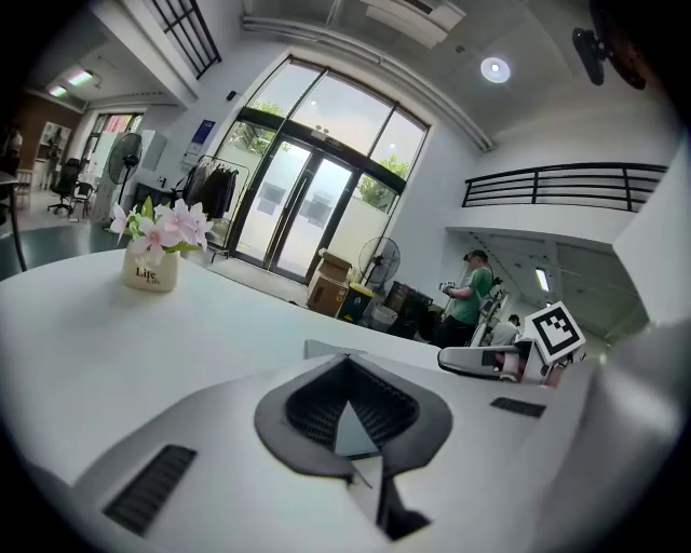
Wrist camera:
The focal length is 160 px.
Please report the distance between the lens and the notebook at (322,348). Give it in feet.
1.0 ft
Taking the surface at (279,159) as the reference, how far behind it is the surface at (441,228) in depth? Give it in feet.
2.2 ft
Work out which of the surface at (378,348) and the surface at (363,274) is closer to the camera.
the surface at (378,348)
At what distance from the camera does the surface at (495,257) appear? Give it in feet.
12.1 ft
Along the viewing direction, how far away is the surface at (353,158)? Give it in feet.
8.6 ft
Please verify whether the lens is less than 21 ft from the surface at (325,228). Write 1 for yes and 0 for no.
1
